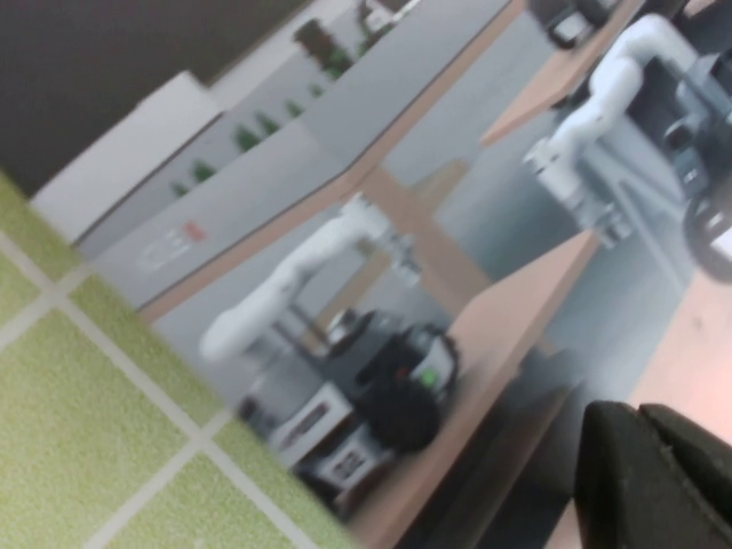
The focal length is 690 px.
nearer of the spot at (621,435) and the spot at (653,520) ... the spot at (653,520)
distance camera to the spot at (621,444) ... 0.10 m
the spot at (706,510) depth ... 0.08 m
